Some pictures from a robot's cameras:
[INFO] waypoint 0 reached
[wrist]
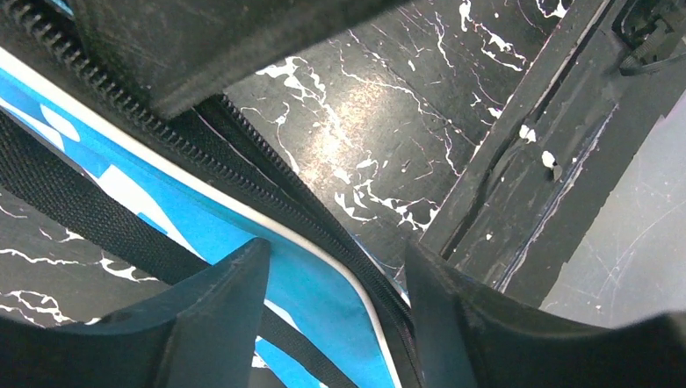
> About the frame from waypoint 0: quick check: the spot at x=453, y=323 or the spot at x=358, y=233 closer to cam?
The spot at x=453, y=323 is nearer.
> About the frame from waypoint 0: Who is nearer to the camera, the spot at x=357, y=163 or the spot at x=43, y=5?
The closer one is the spot at x=43, y=5.
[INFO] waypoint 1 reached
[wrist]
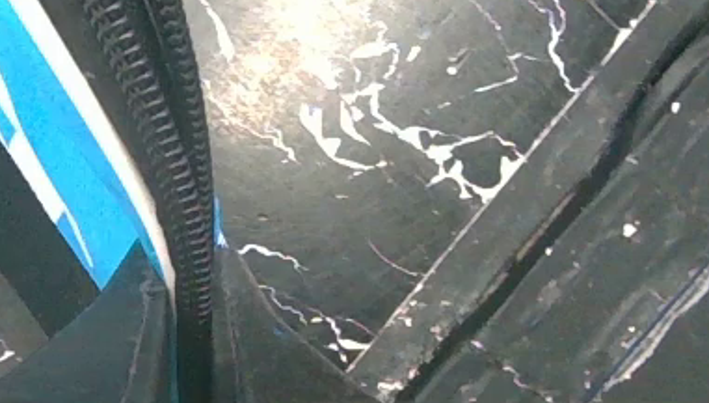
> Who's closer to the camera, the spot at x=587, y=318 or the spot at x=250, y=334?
The spot at x=250, y=334 is closer.
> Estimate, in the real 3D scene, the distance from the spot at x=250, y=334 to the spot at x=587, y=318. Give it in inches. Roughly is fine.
Looks like 11 inches.
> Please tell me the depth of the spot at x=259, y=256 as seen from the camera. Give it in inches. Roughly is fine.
I'd say 12 inches.
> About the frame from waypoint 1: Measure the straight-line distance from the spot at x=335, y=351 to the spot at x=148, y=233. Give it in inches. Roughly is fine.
Just about 8 inches.
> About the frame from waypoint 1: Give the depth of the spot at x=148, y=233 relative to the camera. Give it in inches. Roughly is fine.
Maybe 5 inches.
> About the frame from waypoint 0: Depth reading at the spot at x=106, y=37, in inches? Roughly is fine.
Roughly 3 inches from the viewpoint.
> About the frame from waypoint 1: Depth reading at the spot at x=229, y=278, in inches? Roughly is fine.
That's 5 inches.
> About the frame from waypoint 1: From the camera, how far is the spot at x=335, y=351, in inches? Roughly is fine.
Estimated at 13 inches.
